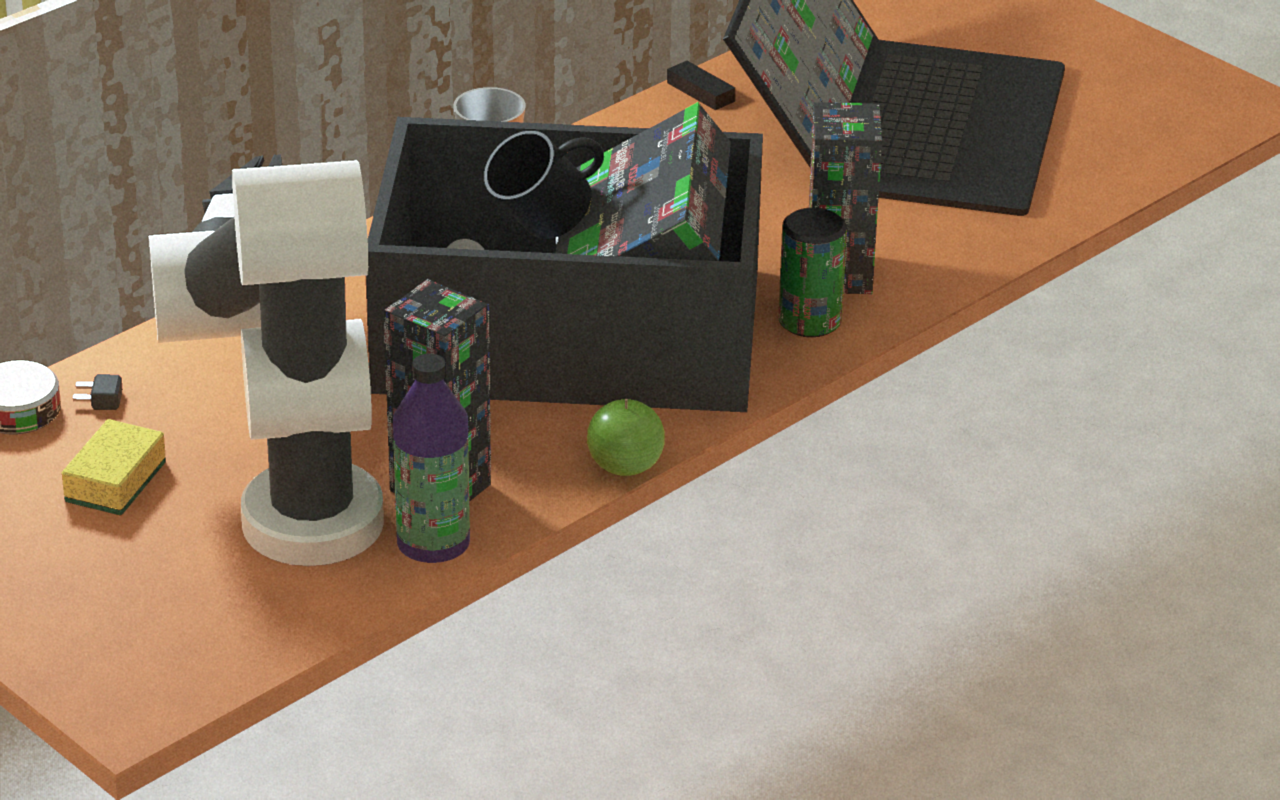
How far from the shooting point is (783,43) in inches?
152.88

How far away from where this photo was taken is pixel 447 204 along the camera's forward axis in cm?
368.5

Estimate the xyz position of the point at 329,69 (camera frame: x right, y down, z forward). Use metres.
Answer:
(-0.367, -0.391, 4.149)

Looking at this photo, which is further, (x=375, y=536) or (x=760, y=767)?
(x=760, y=767)

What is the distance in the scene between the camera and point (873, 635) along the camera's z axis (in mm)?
4300

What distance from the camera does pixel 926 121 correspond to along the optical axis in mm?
3958

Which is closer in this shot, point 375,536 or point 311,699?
point 375,536

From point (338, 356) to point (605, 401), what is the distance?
397mm

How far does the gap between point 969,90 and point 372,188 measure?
762mm

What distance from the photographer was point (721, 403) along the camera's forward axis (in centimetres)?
350.5

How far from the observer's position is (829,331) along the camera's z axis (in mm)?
3619

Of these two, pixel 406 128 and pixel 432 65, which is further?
pixel 432 65

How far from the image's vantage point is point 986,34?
4.151 m

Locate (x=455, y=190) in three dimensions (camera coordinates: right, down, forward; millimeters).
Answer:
(-193, -219, 3675)

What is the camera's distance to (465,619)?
4.315 metres

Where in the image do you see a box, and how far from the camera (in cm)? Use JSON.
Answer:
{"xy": [658, 194], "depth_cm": 347.6}

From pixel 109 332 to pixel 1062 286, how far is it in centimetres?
149.2

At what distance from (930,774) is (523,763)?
18.70 inches

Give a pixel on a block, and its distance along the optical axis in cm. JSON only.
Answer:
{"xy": [701, 85], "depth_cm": 400.6}
